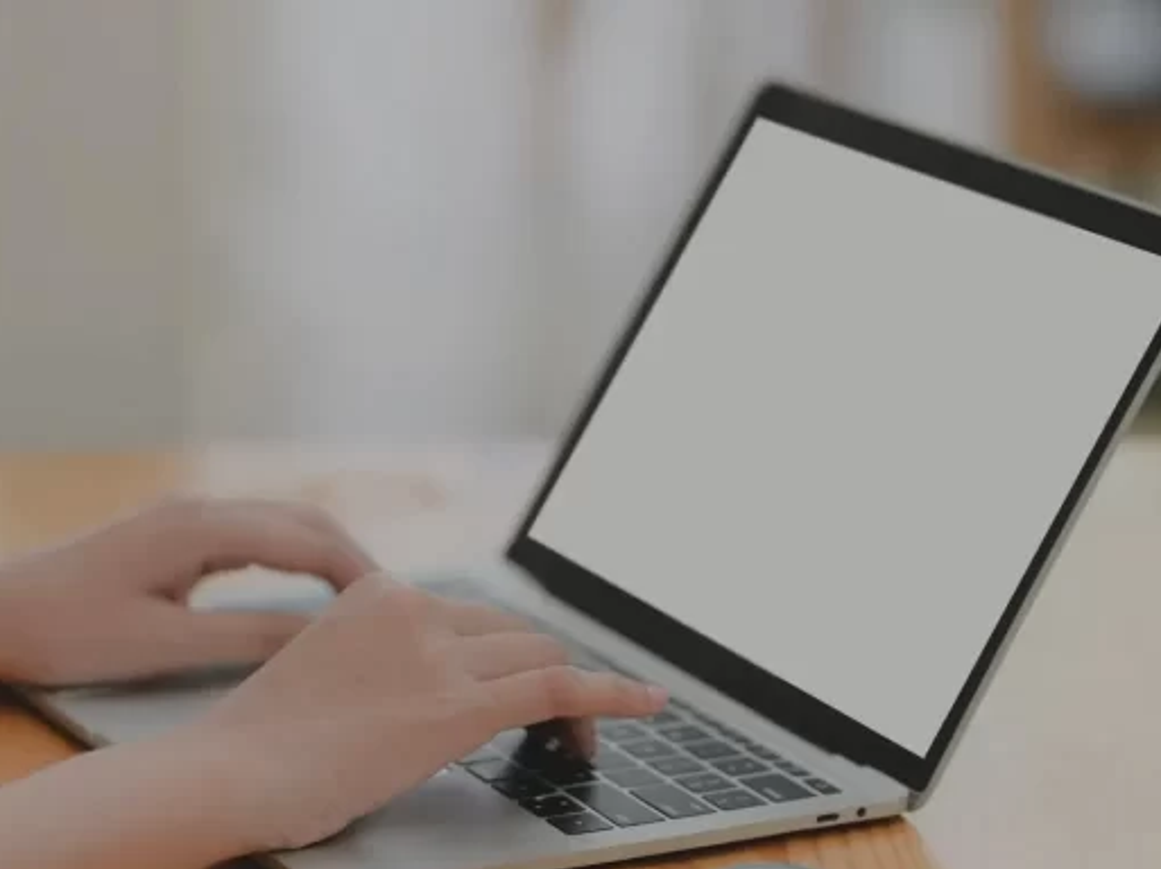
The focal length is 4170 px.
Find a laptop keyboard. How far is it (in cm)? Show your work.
Pixel: (632, 761)
Endpoints: (462, 761), (836, 793)
Size in the image = sqrt((836 - 462)**2 + (793 - 761)**2) = 375 px
True size ~ 11.6 cm
Distance from the camera = focal length * true size / size in the image = 4170 * 11.6 / 375 = 129.0 cm
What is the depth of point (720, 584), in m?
1.39
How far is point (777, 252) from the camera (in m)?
1.43
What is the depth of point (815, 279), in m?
1.41
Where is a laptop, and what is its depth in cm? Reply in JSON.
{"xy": [784, 503], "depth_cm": 137.9}
